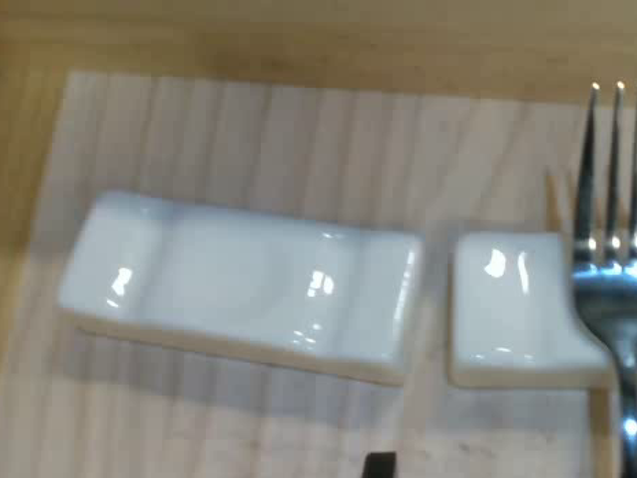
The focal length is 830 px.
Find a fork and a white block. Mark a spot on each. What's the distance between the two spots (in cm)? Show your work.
Fork: at (622, 282), depth ≈ 22.2 cm
White block: at (286, 291), depth ≈ 24.0 cm
Difference across the image ≈ 9.3 cm
Depth difference = 24.0 - 22.2 = 1.8 cm
Total distance = sqrt(difference across the image^2 + depth difference^2) = sqrt(9.3^2 + 1.8^2) = 9.5 cm
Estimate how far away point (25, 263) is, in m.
0.274
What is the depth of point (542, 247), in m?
0.235
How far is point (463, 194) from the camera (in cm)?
26.1
